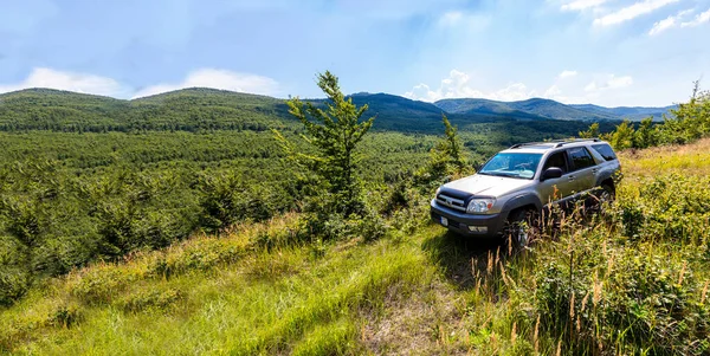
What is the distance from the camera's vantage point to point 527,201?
462 centimetres

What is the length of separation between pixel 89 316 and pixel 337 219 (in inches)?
199

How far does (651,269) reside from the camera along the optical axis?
8.25ft

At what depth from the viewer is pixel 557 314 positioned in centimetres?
263

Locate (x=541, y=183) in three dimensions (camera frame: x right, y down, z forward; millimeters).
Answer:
(3378, 107, 4898)

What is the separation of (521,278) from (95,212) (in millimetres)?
70072

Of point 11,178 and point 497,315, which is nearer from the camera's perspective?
point 497,315

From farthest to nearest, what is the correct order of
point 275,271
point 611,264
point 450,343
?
point 275,271 > point 450,343 > point 611,264

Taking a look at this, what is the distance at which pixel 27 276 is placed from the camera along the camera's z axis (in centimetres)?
2328

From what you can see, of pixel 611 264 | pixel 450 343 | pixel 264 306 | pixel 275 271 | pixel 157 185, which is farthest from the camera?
pixel 157 185

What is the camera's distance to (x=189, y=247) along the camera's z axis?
6.92 m

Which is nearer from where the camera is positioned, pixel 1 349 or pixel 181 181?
pixel 1 349

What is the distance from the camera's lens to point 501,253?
452 centimetres

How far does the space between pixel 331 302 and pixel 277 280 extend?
5.36 feet

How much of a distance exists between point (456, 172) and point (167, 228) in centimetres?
4380

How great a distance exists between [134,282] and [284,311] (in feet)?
14.8

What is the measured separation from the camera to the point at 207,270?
226 inches

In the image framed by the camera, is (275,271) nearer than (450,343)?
No

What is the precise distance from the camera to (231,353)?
120 inches

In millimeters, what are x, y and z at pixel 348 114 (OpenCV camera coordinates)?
(-252, -2473, 10461)

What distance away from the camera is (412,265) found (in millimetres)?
4387

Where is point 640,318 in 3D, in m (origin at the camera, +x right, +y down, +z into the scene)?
(2.44, 1.20, 2.30)

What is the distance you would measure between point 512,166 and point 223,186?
4051 centimetres
